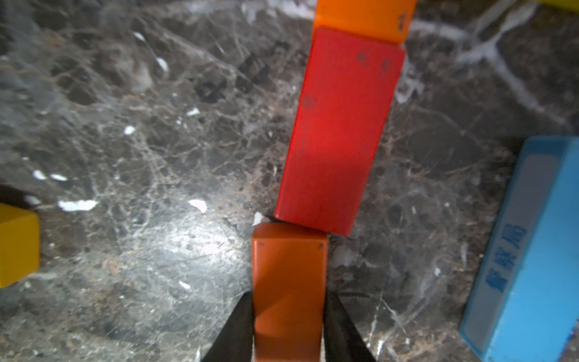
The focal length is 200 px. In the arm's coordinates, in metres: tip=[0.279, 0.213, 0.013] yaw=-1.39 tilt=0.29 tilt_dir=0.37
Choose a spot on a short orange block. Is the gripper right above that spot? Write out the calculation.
Short orange block: pixel (288, 275)
Going straight down, the gripper lands at: (287, 301)
Gap right in the image ≈ 0.002 m
Gap up in the image ≈ 0.020 m
Image right, in the arm's axes = (cos(yaw), sin(yaw)) = (cos(-1.39), sin(-1.39)) = (0.180, -0.984)
Image up, in the arm's axes = (-sin(yaw), cos(yaw)) = (0.984, 0.180)
Move = gap right × image right + gap up × image up = 0.002 × (0.180, -0.984) + 0.020 × (0.984, 0.180) = (0.020, 0.002) m
Goal = tip + move = (0.279, 0.213) + (0.020, 0.002) = (0.299, 0.215) m
Distance to move = √(0.020² + 0.002²) = 0.02010 m
Lined up (within 0.02 m)? 0.02010 ≥ 0.02, so no
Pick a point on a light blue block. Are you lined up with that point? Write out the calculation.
Light blue block: pixel (526, 251)
Going straight down, the gripper lands at: (287, 301)
Gap right in the image ≈ 0.088 m
Gap up in the image ≈ 0.032 m
Image right, in the arm's axes = (cos(yaw), sin(yaw)) = (cos(-1.39), sin(-1.39)) = (0.180, -0.984)
Image up, in the arm's axes = (-sin(yaw), cos(yaw)) = (0.984, 0.180)
Move = gap right × image right + gap up × image up = 0.088 × (0.180, -0.984) + 0.032 × (0.984, 0.180) = (0.047, -0.081) m
Goal = tip + move = (0.279, 0.213) + (0.047, -0.081) = (0.326, 0.132) m
Distance to move = √(0.047² + (-0.081)²) = 0.094 m
Lined up (within 0.02 m)? 0.094 ≥ 0.02, so no
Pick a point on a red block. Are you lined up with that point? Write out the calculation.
Red block: pixel (338, 131)
Going straight down, the gripper lands at: (287, 301)
Gap right in the image ≈ 0.018 m
Gap up in the image ≈ 0.071 m
Image right, in the arm's axes = (cos(yaw), sin(yaw)) = (cos(-1.39), sin(-1.39)) = (0.180, -0.984)
Image up, in the arm's axes = (-sin(yaw), cos(yaw)) = (0.984, 0.180)
Move = gap right × image right + gap up × image up = 0.018 × (0.180, -0.984) + 0.071 × (0.984, 0.180) = (0.073, -0.005) m
Goal = tip + move = (0.279, 0.213) + (0.073, -0.005) = (0.352, 0.208) m
Distance to move = √(0.073² + (-0.005)²) = 0.073 m
Lined up (within 0.02 m)? 0.073 ≥ 0.02, so no
